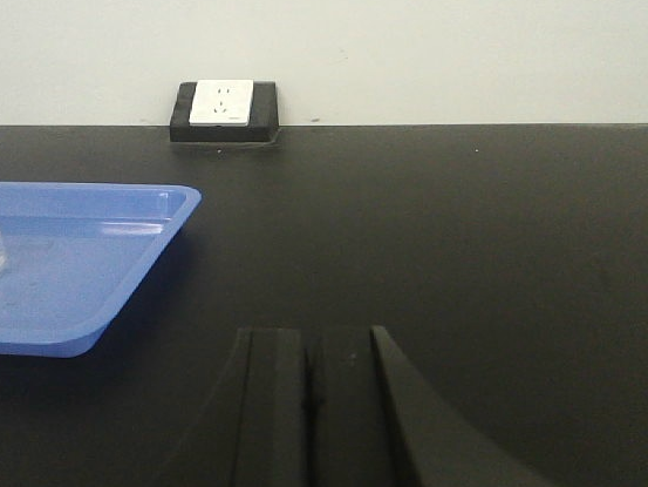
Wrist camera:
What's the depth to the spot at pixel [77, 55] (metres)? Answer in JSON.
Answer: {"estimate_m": 0.862}
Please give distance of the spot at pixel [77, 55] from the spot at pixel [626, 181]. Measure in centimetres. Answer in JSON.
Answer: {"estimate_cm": 76.6}
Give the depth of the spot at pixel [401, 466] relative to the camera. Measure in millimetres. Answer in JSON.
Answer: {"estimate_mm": 80}
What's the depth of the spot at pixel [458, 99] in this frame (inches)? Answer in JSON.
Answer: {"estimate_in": 33.5}
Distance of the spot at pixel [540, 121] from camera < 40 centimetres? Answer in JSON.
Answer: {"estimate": false}
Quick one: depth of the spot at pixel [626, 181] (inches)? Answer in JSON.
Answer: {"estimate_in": 24.9}
